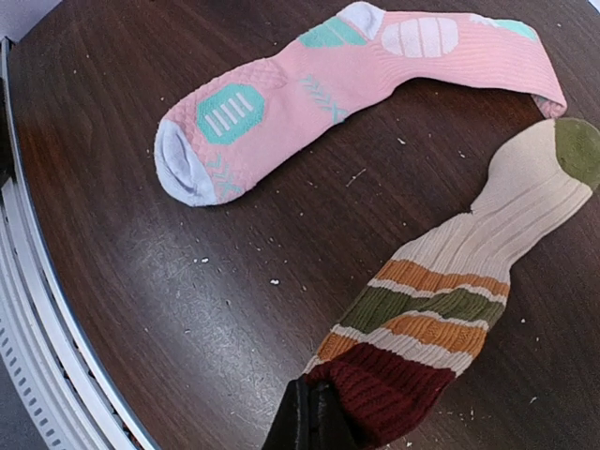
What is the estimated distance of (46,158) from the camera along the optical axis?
238mm

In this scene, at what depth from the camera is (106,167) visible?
0.23m

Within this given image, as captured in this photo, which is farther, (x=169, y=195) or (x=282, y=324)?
(x=169, y=195)

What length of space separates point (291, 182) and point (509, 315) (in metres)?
0.18

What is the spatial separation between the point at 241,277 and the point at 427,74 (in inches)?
7.81

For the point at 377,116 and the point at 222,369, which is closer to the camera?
the point at 222,369

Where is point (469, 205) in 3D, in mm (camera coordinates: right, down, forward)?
(116, -12, 205)

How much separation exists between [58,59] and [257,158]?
31.0 centimetres

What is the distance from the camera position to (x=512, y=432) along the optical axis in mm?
170

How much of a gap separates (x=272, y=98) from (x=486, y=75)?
162 mm

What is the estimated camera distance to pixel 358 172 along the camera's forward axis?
21.4 cm

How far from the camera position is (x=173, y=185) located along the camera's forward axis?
203 millimetres

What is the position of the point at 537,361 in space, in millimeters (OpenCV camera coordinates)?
(176, 104, 179)

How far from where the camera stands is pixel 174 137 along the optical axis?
0.680ft

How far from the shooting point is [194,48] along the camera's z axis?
0.807 ft

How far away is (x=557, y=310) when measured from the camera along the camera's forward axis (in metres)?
0.18

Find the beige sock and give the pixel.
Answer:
(469, 281)
